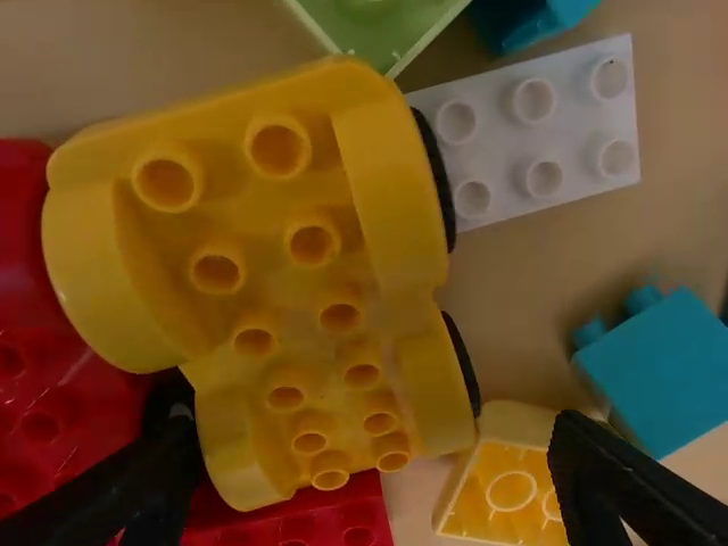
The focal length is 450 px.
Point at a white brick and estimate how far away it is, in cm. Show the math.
Position in the image: (540, 130)
Edges: (517, 64), (556, 204)
Size in pixels = sqrt((556 - 517)**2 + (204 - 64)**2) = 145 px
Actual size ~ 3.2 cm
Distance from the camera = focal length * actual size / size in pixels = 450 * 3.2 / 145 = 9.9 cm
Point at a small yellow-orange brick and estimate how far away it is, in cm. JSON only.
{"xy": [501, 490], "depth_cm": 11.3}
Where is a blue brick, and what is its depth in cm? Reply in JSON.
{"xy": [660, 370], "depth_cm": 10.7}
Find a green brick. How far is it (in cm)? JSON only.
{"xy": [375, 22], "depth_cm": 7.8}
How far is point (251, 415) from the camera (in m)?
0.092
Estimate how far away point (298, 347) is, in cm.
8.7
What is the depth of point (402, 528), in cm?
14.1
